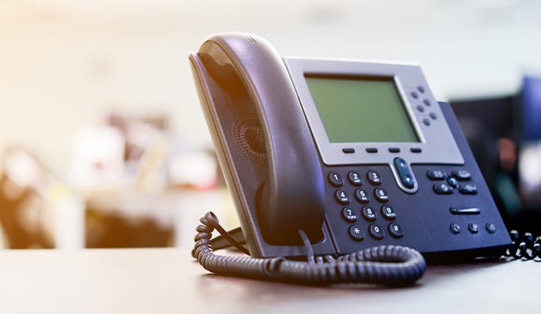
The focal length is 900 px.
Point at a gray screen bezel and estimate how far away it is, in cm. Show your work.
Pixel: (405, 84)
Opposite edges: (289, 74), (463, 159)
Span in pixels = sqrt((463 - 289)**2 + (159 - 74)**2) = 194 px
Actual span ~ 17.5 cm
Distance from the camera = focal length * actual span / span in pixels = 900 * 17.5 / 194 = 81.2 cm
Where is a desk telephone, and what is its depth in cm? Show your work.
Pixel: (338, 167)
Opposite edges: (199, 96), (502, 250)
Span in pixels = sqrt((502 - 199)**2 + (250 - 96)**2) = 340 px
Actual span ~ 27.8 cm
Distance from the camera = focal length * actual span / span in pixels = 900 * 27.8 / 340 = 73.6 cm
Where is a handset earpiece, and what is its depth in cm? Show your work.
Pixel: (280, 136)
Opposite edges: (241, 33), (313, 242)
Span in pixels = sqrt((313 - 241)**2 + (242 - 33)**2) = 221 px
Actual span ~ 16.8 cm
Distance from the camera = focal length * actual span / span in pixels = 900 * 16.8 / 221 = 68.4 cm
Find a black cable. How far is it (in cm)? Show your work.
Pixel: (313, 272)
Opposite edges: (194, 254), (424, 272)
Span in pixels = sqrt((424 - 194)**2 + (272 - 254)**2) = 231 px
Actual span ~ 16.3 cm
Distance from the camera = focal length * actual span / span in pixels = 900 * 16.3 / 231 = 63.5 cm
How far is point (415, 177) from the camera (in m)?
0.776
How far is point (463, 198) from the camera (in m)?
0.783
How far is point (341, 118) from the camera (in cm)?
80.0
